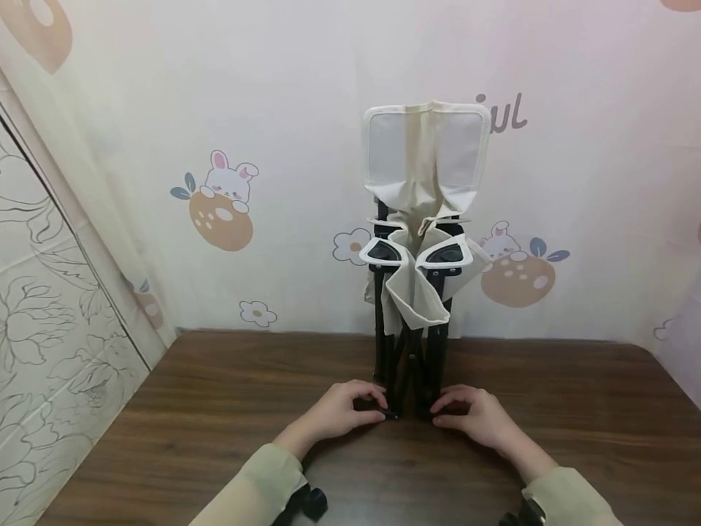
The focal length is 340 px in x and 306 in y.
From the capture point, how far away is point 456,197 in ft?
1.355

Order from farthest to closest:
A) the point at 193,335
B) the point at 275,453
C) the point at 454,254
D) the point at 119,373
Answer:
the point at 193,335
the point at 119,373
the point at 275,453
the point at 454,254

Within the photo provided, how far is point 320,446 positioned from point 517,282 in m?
0.474

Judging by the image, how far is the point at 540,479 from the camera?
1.388 feet

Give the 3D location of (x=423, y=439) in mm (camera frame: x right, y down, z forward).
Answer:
(117, 313, 541)

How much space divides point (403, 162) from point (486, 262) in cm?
17.8

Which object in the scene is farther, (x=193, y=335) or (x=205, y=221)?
(x=193, y=335)

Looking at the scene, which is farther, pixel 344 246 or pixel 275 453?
pixel 344 246

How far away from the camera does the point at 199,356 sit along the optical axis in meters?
0.722

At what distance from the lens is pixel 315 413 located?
51.5 centimetres

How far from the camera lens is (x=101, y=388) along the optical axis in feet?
1.858

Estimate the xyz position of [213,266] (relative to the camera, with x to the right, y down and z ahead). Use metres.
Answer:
(-0.279, 0.007, 0.697)

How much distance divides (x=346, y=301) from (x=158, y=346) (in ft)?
1.362

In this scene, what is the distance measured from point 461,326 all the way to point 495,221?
26.2 cm

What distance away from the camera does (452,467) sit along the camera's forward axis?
0.499m

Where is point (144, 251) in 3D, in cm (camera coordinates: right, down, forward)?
(-39.9, -2.5, 66.8)

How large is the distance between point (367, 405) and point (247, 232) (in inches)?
15.65

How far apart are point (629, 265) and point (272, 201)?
0.635m

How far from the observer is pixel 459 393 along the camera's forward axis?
55.1 centimetres

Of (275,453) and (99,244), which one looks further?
(99,244)

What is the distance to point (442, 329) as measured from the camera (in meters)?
0.509

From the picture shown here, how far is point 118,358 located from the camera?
0.603 meters

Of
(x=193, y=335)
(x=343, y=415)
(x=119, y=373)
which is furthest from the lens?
(x=193, y=335)
